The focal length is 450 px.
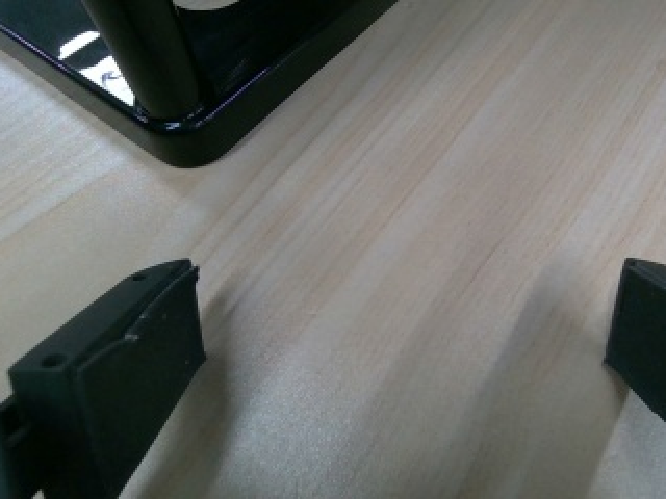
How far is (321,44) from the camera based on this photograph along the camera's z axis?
13.3cm

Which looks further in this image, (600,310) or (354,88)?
(354,88)

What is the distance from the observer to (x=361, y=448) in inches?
3.55

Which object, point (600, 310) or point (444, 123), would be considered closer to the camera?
point (600, 310)

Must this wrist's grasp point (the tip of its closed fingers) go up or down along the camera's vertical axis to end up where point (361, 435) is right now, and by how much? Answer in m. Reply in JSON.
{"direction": "down", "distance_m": 0.030}

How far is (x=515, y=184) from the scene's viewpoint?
117 millimetres

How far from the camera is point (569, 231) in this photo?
0.110 metres

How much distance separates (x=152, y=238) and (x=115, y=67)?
4.9 cm

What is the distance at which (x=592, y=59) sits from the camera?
0.448 feet

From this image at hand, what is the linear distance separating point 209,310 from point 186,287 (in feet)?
0.079

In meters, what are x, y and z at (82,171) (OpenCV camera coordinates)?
(-0.067, -0.021, 0.124)

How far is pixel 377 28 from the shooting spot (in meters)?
0.146

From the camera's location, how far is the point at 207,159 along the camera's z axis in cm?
12.2

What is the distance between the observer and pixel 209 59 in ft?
0.403

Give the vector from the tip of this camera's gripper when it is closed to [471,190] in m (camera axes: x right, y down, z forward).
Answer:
(0.020, -0.023, 0.004)

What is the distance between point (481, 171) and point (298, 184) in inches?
1.93

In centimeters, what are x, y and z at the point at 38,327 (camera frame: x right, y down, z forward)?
(-6.6, 1.8, 10.5)

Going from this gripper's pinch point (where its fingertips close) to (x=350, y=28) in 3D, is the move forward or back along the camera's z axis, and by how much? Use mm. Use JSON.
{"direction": "forward", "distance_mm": 27}

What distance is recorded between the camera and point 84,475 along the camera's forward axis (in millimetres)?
60

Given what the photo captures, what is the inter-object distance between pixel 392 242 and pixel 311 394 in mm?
41

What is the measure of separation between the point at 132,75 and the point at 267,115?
3.7 cm

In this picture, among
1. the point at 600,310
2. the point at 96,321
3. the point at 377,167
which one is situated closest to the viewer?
the point at 96,321

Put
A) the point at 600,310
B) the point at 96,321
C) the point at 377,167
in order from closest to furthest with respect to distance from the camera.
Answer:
the point at 96,321, the point at 600,310, the point at 377,167

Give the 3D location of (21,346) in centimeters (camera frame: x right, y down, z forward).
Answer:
(-6.8, 2.1, 10.3)

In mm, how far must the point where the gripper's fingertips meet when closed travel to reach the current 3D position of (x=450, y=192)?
27

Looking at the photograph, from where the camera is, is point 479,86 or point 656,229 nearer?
point 656,229

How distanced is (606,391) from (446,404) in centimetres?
3.5
